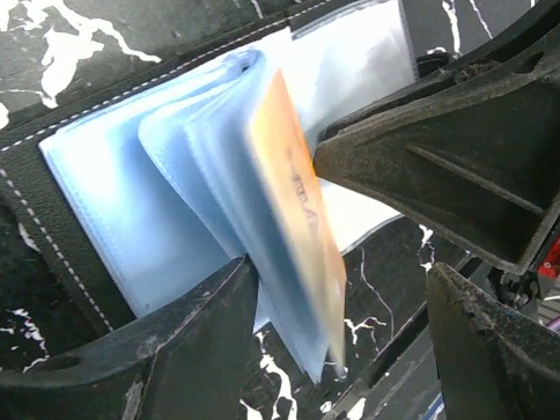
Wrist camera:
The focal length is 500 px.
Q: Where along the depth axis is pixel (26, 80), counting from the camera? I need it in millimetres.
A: It's roughly 135 mm from the lens.
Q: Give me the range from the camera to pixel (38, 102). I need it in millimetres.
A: Depth: 138 mm.
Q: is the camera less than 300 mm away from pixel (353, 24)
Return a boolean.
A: True
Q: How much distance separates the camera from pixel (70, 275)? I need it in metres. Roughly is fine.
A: Looks like 0.15 m.
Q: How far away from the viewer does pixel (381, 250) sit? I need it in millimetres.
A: It's roughly 236 mm from the lens.
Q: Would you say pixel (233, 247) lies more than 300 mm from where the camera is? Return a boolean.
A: False
